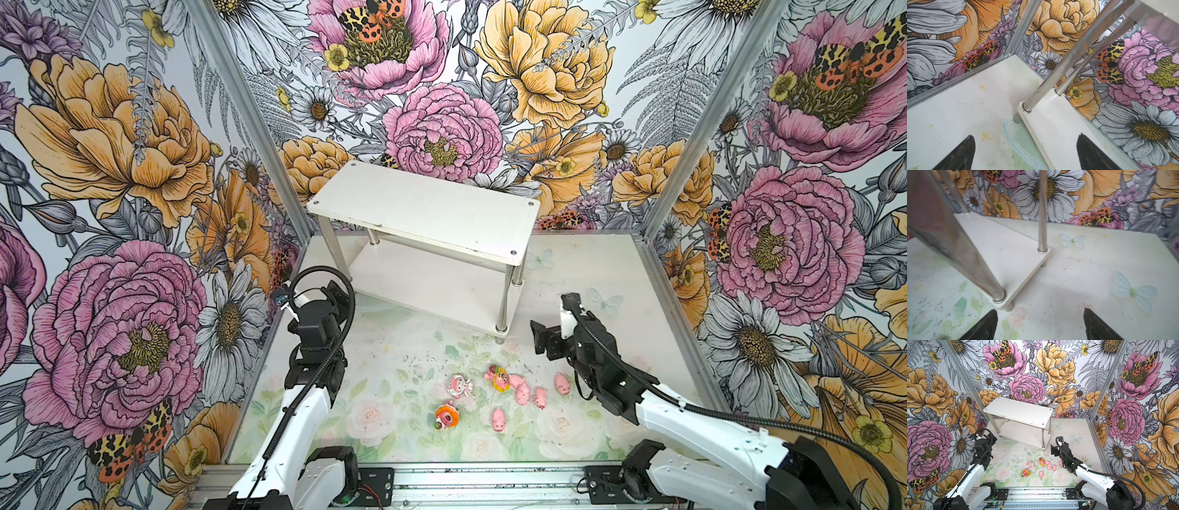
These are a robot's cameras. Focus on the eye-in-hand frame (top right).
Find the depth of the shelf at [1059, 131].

Depth: 33.5 cm.

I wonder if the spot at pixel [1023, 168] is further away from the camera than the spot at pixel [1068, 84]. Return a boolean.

false

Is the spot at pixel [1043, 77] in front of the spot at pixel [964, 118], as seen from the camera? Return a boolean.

false

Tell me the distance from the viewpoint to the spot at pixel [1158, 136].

52.4 cm or so.

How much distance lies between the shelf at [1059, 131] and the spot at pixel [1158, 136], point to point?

The distance is about 43.8 cm.

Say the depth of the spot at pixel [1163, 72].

The camera is 42.8 cm from the spot at pixel [1163, 72].

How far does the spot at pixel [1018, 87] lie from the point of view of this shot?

I'd estimate 42.5 cm.

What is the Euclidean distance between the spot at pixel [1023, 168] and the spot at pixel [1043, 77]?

It's about 38.3 cm.

